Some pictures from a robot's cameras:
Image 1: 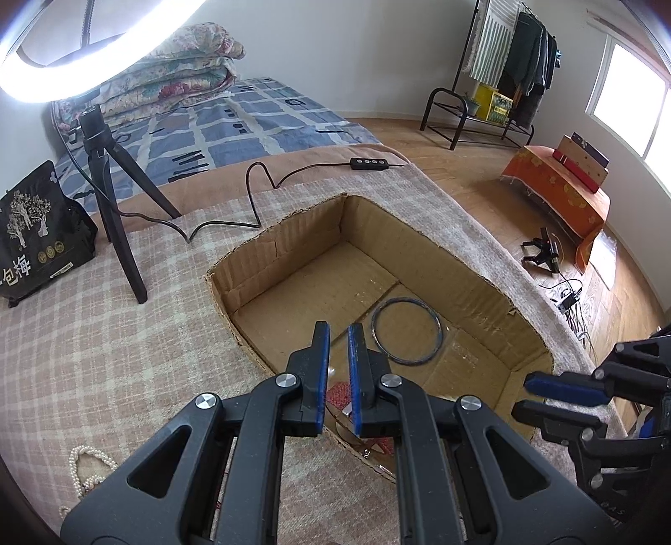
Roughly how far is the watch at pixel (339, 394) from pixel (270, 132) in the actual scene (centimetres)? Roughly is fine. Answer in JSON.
{"result_cm": 55}
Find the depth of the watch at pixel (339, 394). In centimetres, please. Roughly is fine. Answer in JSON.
{"result_cm": 18}
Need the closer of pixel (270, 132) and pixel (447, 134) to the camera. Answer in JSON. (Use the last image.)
{"result": "pixel (270, 132)"}
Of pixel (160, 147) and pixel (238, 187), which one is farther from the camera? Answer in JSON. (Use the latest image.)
{"result": "pixel (160, 147)"}
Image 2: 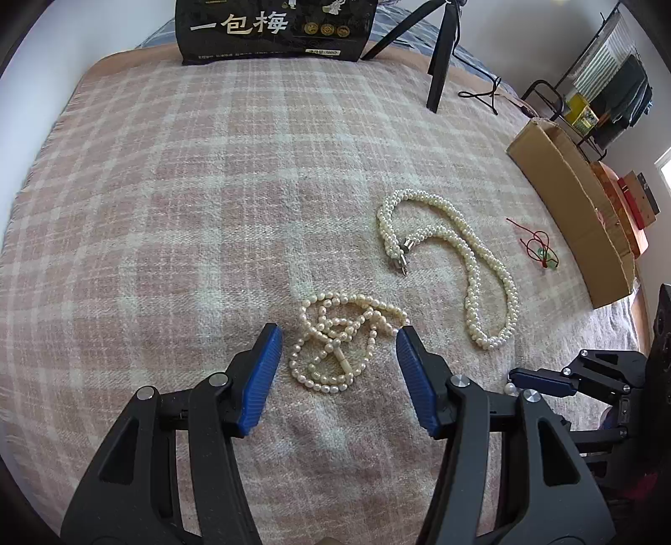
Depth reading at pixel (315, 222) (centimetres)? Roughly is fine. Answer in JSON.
{"result_cm": 15}
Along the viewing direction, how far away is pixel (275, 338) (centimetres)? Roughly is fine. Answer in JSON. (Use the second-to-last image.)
{"result_cm": 20}
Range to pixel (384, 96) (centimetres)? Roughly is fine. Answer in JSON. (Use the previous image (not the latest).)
{"result_cm": 151}
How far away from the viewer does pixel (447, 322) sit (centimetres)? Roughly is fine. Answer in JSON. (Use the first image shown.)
{"result_cm": 23}
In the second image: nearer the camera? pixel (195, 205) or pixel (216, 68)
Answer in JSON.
{"result": "pixel (195, 205)"}
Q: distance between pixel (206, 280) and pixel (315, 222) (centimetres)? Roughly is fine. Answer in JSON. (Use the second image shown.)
{"result_cm": 7}
